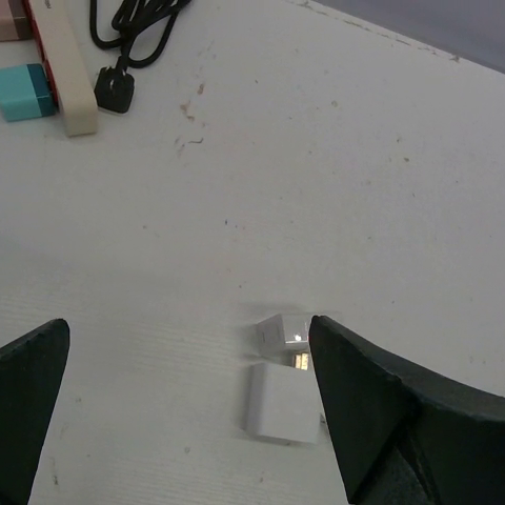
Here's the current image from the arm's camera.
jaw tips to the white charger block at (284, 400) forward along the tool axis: 0.05m
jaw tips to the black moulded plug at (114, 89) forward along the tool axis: 0.29m
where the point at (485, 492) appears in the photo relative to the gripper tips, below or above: below
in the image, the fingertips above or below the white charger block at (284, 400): above
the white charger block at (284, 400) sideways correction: right: 0.06m
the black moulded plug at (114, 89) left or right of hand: left
